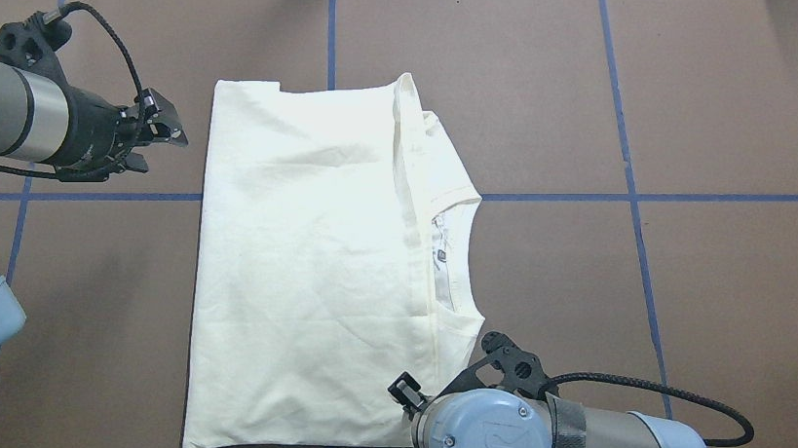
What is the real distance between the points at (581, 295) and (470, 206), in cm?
17.9
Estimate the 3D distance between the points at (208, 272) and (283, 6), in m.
0.44
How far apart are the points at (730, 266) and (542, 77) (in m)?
0.36
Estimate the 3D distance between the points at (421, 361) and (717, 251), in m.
0.42
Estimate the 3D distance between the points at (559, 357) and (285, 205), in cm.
39.5
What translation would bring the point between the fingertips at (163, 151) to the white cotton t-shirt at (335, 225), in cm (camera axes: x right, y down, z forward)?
19.3, 7.6, 10.3
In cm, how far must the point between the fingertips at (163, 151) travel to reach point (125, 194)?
15.4
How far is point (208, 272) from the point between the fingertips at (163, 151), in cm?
15.8
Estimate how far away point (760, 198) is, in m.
0.90
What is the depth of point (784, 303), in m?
0.86
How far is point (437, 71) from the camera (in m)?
0.97
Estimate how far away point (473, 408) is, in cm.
45.9
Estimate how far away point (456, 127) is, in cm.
93.9
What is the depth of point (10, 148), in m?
0.55
